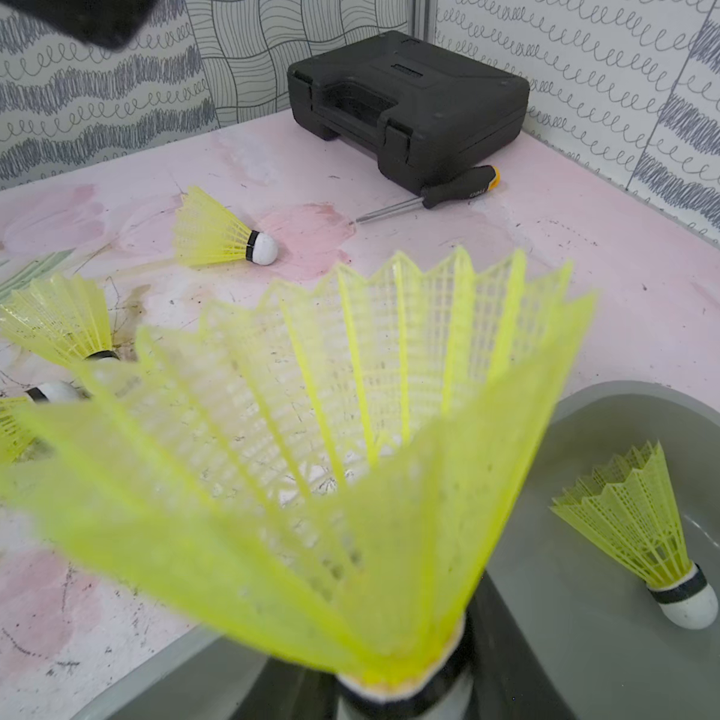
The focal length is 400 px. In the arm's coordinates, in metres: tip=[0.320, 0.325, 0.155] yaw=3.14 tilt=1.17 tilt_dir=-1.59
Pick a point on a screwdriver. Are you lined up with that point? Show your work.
Screwdriver: at (441, 194)
Spot straight below the gripper: (383, 654)
Offset right in the picture ≈ 0.048 m
Offset up in the picture ≈ 0.360 m
Picture right, in the arm's axes = (cos(yaw), sin(yaw)) = (cos(3.14), sin(3.14)) = (-1.000, 0.002)
Picture up, in the arm's axes = (-sin(yaw), cos(yaw)) = (-0.002, -1.000)
Move = offset right × picture right + offset up × picture up = 0.048 × (-1.000, 0.002) + 0.360 × (-0.002, -1.000) = (-0.049, -0.360) m
Goal = tip + move = (0.320, 0.325) + (-0.049, -0.360) = (0.271, -0.035) m
Distance to move = √((-0.049)² + (-0.360)²) = 0.363 m
Lined up (within 0.02 m)? 0.363 ≥ 0.02, so no
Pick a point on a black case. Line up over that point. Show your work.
Black case: at (410, 105)
Spot straight below the gripper: (383, 654)
Offset right in the picture ≈ 0.014 m
Offset up in the picture ≈ 0.426 m
Picture right, in the arm's axes = (cos(yaw), sin(yaw)) = (cos(3.14), sin(3.14)) = (-1.000, 0.002)
Picture up, in the arm's axes = (-sin(yaw), cos(yaw)) = (-0.002, -1.000)
Move = offset right × picture right + offset up × picture up = 0.014 × (-1.000, 0.002) + 0.426 × (-0.002, -1.000) = (-0.015, -0.426) m
Goal = tip + move = (0.320, 0.325) + (-0.015, -0.426) = (0.305, -0.101) m
Distance to move = √((-0.015)² + (-0.426)²) = 0.426 m
Lined up before moving (within 0.02 m)? 0.426 ≥ 0.02, so no
